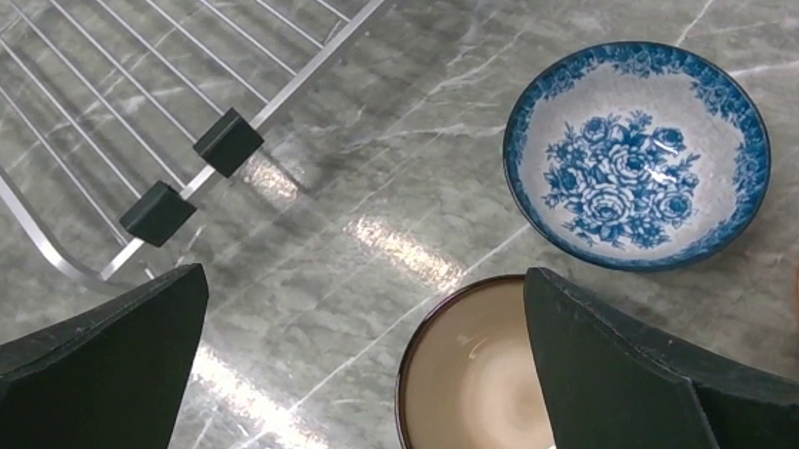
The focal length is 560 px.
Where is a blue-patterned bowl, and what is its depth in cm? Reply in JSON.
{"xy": [638, 147], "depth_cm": 30.9}
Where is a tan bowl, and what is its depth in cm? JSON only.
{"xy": [476, 438], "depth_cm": 28.8}
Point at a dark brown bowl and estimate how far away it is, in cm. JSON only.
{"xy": [400, 426], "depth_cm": 25.0}
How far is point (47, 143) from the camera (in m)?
0.415
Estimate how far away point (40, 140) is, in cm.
41.8
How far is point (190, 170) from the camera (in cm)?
38.9
